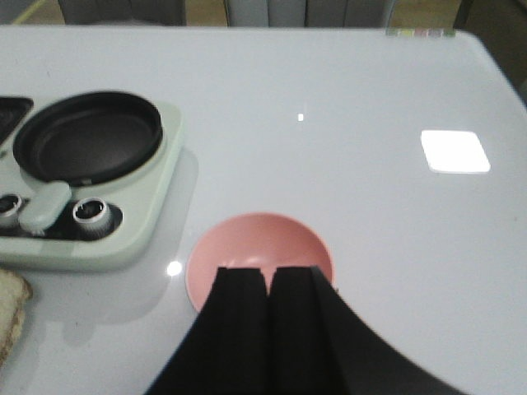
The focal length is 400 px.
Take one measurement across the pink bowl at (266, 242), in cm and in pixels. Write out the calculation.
Actual size ≈ 13.0 cm
Opposite edges: (187, 269), (321, 240)
Size in pixels = √((321 - 187)² + (269 - 240)²) = 137 px
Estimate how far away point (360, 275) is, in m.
0.43
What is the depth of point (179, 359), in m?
0.08
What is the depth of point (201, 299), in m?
0.37
